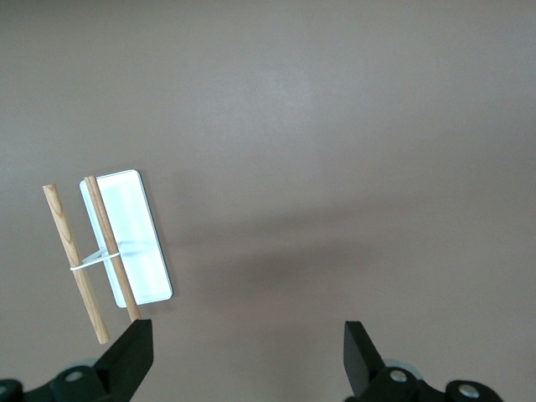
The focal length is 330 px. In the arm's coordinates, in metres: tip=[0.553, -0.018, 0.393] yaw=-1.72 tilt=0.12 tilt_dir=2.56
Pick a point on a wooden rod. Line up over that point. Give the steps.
Wooden rod: pixel (51, 192)
Spot straight below the gripper: (275, 195)
Error right in the picture ≈ -0.296 m
Error up in the picture ≈ 0.031 m
Picture right, in the arm's axes = (cos(yaw), sin(yaw)) = (cos(-1.72), sin(-1.72)) = (-0.149, -0.989)
Picture up, in the arm's axes = (-sin(yaw), cos(yaw)) = (0.989, -0.149)
Move = error right × picture right + error up × picture up = -0.296 × (-0.149, -0.989) + 0.031 × (0.989, -0.149) = (0.075, 0.288) m
Goal = tip + move = (0.553, -0.018) + (0.075, 0.288) = (0.628, 0.270) m
Distance to move = √(0.075² + 0.288²) = 0.298 m
Lined up before the move (within 0.02 m)? 0.298 ≥ 0.02, so no
